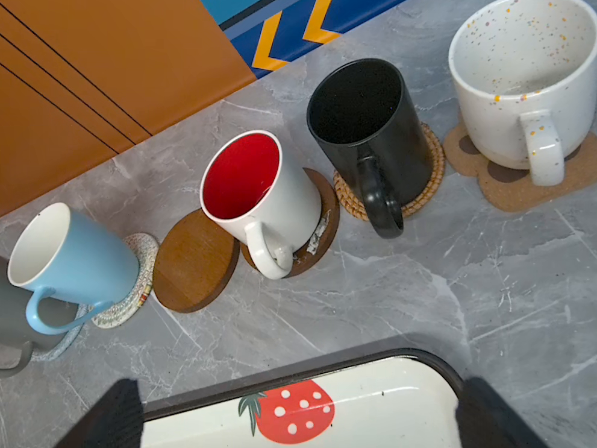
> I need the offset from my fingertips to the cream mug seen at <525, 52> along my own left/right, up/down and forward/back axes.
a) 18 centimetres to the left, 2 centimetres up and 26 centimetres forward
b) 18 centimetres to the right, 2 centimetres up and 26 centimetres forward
b) 18 centimetres to the right, 2 centimetres up and 26 centimetres forward
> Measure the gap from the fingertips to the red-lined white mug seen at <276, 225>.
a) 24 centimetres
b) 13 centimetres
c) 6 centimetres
a) 24 centimetres
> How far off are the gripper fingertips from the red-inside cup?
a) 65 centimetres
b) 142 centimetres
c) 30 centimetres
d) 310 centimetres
c) 30 centimetres
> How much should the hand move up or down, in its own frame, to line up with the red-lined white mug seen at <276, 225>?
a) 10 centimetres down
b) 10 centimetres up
a) 10 centimetres down
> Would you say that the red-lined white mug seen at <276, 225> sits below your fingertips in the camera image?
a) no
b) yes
a) no
